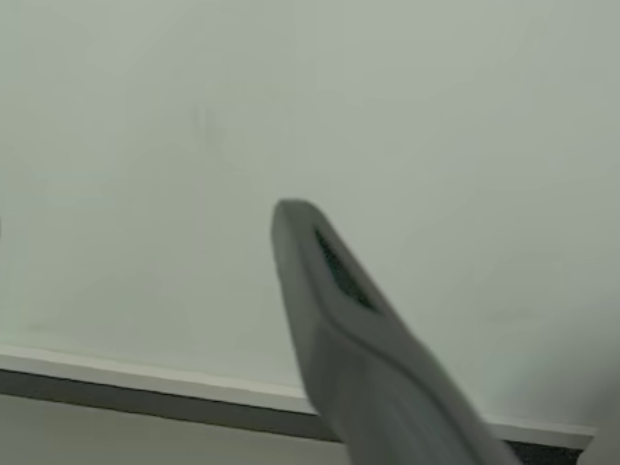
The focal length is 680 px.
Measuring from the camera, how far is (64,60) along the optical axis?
1.826 feet

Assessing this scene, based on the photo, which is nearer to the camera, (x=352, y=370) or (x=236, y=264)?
(x=352, y=370)

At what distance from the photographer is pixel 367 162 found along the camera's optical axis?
671 millimetres

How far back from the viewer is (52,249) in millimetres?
656

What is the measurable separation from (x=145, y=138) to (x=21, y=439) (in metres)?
0.365

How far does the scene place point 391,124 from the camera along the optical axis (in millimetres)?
655

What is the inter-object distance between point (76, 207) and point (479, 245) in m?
0.400

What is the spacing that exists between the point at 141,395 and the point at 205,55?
16.09 inches

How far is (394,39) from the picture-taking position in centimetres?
61.0

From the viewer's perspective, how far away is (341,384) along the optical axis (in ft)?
0.290

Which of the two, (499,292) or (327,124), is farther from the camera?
(499,292)

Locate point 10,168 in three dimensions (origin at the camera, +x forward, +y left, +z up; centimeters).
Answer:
(59.9, 27.8, 5.9)

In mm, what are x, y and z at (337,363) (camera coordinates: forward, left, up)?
(88, -3, -16)

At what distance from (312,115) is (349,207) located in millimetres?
107

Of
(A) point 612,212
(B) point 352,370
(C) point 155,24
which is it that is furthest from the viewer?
(A) point 612,212

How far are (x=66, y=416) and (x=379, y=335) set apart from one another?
0.753 meters

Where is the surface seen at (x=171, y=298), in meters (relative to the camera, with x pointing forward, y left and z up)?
(0.715, 0.144, -0.069)

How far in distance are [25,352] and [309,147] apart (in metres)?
0.382

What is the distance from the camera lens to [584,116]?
2.256ft

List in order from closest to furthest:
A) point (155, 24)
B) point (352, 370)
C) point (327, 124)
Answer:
1. point (352, 370)
2. point (155, 24)
3. point (327, 124)

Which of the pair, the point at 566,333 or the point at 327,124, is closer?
the point at 327,124

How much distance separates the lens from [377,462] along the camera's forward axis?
0.260 feet

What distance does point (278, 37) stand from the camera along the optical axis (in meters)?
0.587
